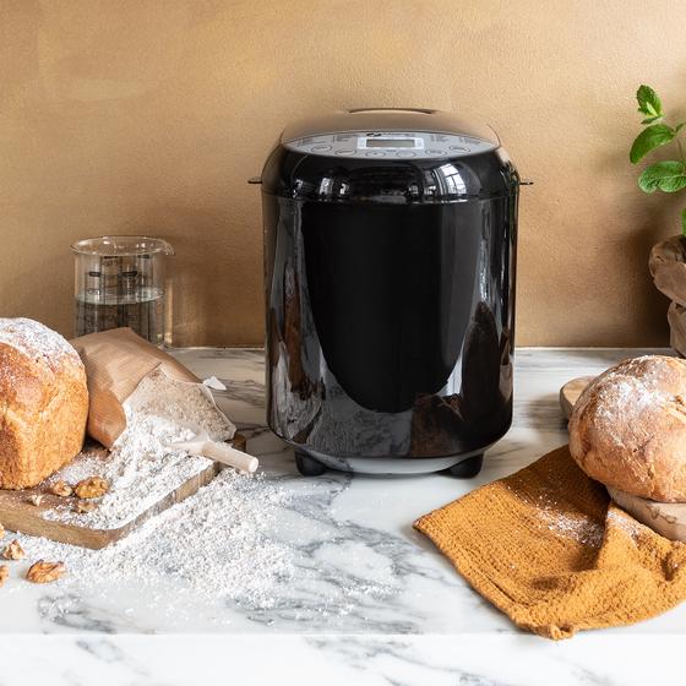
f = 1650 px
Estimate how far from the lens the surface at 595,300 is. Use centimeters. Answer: 180.1
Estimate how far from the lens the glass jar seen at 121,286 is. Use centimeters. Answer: 170.1
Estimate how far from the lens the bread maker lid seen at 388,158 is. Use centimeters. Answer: 135.8
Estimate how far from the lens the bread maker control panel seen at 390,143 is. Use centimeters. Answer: 138.5
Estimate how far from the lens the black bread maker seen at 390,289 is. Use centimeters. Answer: 138.1
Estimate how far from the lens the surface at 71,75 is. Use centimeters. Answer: 172.0
